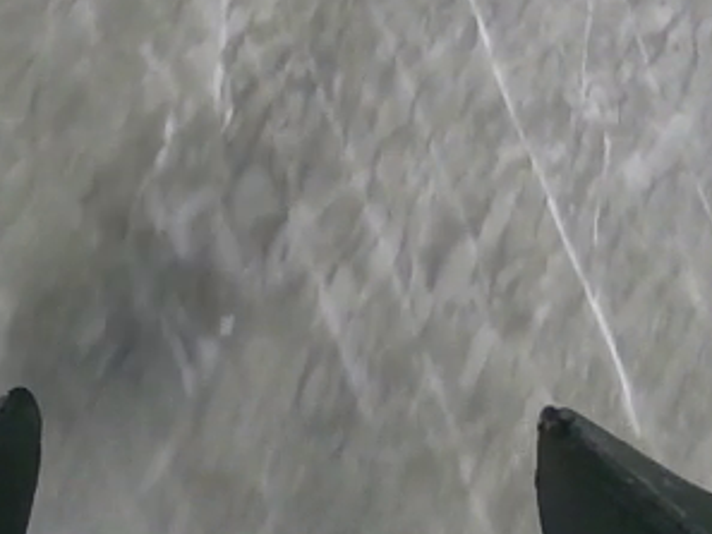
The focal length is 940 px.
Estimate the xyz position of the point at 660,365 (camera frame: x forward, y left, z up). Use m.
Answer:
(0.380, -0.122, -0.040)

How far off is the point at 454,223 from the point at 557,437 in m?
0.21

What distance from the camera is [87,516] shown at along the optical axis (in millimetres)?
275

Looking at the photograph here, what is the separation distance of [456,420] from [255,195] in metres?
0.11

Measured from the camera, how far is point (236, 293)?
305 millimetres

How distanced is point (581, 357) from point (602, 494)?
9.97 inches

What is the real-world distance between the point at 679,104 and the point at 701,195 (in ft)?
0.13

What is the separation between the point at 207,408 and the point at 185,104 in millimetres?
99

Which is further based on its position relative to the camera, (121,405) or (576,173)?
(576,173)

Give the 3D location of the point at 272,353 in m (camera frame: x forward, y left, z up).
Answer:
(0.308, 0.028, -0.029)

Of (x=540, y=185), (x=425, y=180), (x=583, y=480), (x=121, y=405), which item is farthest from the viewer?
(x=540, y=185)

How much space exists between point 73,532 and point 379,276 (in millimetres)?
132

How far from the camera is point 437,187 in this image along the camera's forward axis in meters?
0.34

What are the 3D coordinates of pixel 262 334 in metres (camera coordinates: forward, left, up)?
(0.307, 0.031, -0.022)

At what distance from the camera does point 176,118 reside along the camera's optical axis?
0.996 ft

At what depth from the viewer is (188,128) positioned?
30.5 cm

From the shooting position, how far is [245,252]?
0.31 meters

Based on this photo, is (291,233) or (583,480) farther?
(291,233)

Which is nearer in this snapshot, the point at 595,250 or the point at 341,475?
the point at 341,475

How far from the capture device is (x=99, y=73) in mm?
294

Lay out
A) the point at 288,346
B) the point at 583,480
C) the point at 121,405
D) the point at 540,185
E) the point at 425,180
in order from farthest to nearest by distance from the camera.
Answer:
1. the point at 540,185
2. the point at 425,180
3. the point at 288,346
4. the point at 121,405
5. the point at 583,480

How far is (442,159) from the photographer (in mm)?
346

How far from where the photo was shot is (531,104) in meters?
0.37
